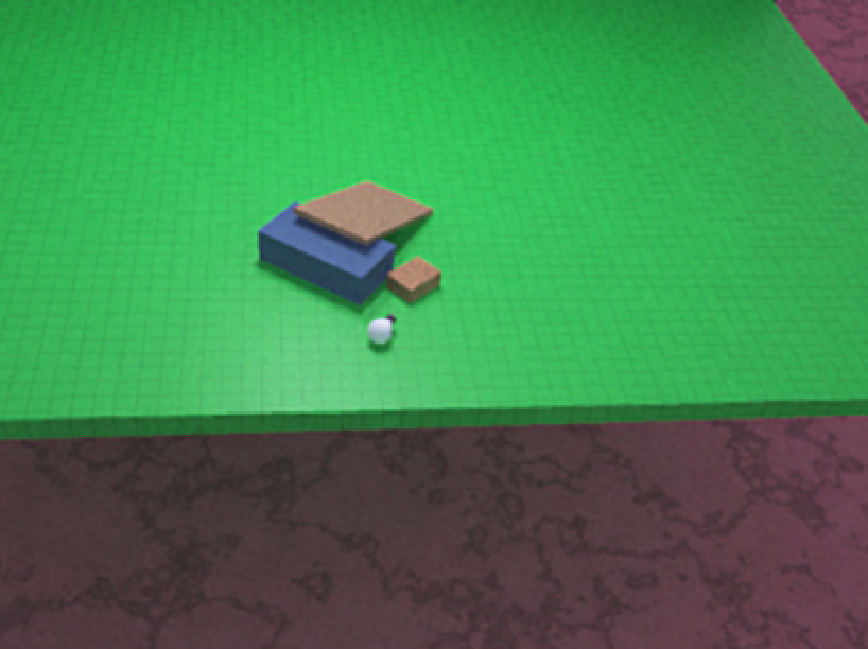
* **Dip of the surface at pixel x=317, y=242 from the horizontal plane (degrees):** 1
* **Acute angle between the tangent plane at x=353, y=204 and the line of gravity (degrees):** 72
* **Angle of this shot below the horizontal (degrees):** 42
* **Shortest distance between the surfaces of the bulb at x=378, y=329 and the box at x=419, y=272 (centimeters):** 4
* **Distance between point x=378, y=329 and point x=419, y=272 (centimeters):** 11
